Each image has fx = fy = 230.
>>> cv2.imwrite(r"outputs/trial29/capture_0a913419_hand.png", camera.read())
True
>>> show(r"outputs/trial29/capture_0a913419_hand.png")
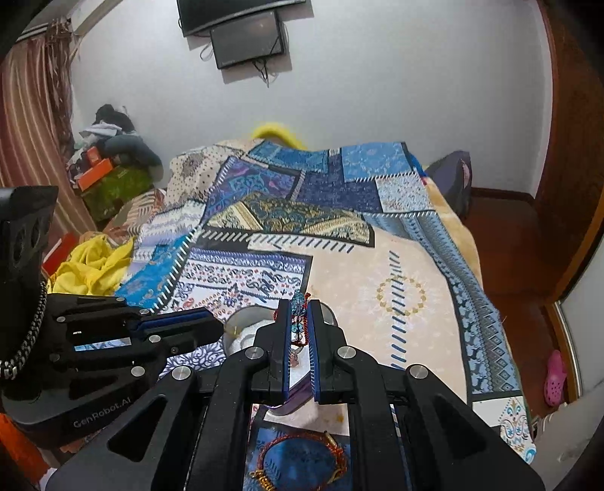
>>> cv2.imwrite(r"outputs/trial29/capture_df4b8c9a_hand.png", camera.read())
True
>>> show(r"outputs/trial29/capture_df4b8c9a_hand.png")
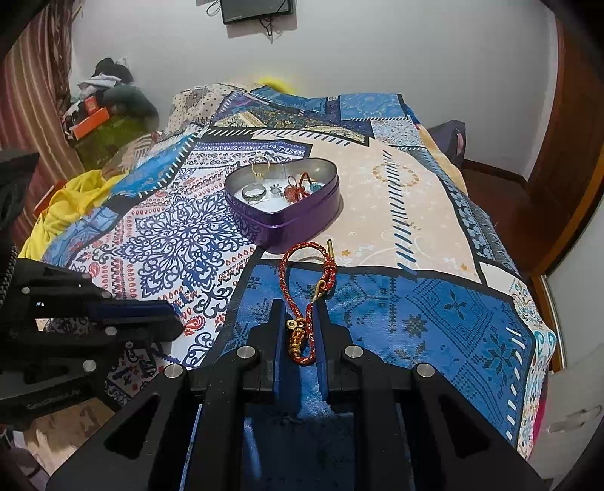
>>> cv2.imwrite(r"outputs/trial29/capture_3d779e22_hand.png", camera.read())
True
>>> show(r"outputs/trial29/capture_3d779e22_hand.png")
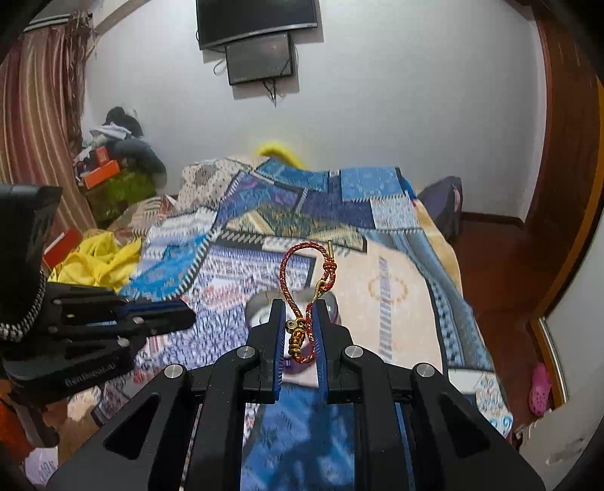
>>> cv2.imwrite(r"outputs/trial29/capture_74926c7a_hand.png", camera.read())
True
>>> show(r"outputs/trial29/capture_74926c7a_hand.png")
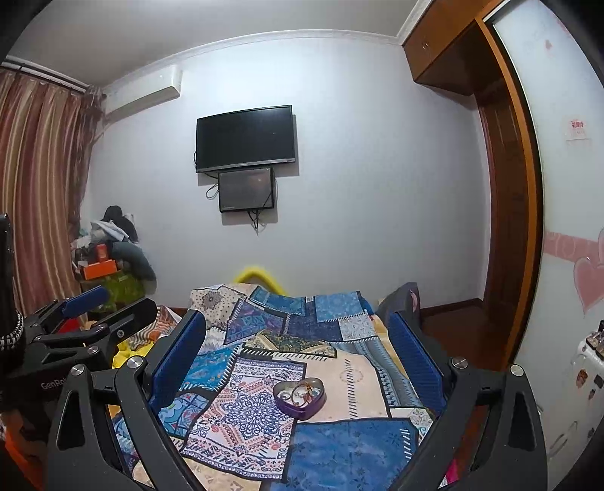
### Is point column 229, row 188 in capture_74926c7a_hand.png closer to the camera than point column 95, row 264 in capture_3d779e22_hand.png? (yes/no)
No.

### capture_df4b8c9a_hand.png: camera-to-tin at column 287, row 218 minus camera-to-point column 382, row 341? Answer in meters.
0.049 m.

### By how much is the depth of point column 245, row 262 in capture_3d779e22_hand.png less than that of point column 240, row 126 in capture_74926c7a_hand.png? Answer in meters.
1.121 m.

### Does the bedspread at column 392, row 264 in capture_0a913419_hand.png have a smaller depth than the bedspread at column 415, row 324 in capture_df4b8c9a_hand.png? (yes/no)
No.

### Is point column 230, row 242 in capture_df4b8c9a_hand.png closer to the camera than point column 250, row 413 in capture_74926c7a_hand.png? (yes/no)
Yes.

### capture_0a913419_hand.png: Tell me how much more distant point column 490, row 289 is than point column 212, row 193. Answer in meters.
0.315 m.

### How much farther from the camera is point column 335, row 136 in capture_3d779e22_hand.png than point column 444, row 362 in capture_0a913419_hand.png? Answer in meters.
1.129 m.

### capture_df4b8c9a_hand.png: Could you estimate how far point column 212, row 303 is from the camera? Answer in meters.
0.142 m.

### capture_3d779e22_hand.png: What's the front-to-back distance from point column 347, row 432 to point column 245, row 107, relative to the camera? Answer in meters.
1.100 m.

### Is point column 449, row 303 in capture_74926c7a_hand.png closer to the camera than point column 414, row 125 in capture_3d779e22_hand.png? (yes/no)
No.

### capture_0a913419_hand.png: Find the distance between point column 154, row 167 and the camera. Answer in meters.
1.517 m.

